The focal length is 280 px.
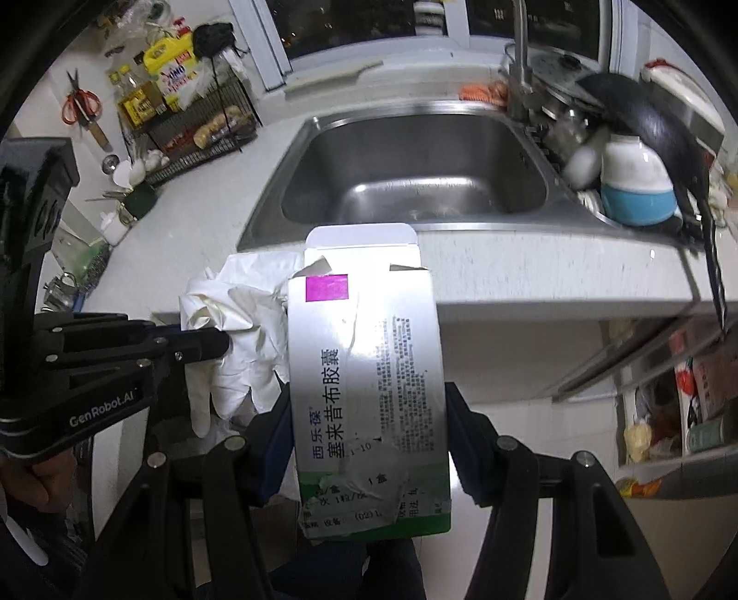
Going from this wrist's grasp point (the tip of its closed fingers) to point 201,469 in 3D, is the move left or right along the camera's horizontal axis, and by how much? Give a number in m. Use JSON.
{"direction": "left", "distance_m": 0.051}

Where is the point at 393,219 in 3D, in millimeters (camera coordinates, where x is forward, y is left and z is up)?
(569, -47, 201)

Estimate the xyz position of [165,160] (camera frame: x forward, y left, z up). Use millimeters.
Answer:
(518, 556, 415)

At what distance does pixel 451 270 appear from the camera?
0.254 m

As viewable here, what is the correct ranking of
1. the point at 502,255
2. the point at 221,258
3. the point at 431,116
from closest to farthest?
the point at 502,255, the point at 221,258, the point at 431,116

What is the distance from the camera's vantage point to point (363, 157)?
0.557 metres

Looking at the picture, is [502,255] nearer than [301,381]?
No

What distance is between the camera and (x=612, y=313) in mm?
227

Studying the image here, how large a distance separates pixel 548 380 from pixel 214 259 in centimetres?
75.5

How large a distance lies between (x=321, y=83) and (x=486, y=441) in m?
0.715

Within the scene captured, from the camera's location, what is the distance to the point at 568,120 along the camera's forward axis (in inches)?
11.34

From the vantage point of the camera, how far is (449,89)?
1.517 ft

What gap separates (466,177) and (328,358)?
0.618 meters

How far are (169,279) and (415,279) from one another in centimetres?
40.4

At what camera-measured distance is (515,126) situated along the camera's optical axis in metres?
0.380

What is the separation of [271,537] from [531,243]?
103.3 centimetres

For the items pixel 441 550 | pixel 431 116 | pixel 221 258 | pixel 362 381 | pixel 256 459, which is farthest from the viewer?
pixel 441 550

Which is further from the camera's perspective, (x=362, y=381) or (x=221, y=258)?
(x=221, y=258)

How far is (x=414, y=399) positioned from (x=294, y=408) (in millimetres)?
42

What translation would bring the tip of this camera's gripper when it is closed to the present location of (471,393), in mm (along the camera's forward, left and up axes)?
(595, -276, -182)

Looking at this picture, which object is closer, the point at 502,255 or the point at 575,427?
the point at 502,255

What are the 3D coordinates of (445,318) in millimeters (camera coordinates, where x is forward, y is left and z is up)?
(261, -70, -3)

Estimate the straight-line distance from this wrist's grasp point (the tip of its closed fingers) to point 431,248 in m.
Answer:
0.184

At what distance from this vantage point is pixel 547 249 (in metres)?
0.245

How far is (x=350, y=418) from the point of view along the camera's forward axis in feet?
0.298

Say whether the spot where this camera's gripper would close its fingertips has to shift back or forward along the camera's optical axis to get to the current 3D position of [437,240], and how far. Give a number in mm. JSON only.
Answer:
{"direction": "forward", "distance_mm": 144}

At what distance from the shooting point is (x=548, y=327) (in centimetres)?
32.3
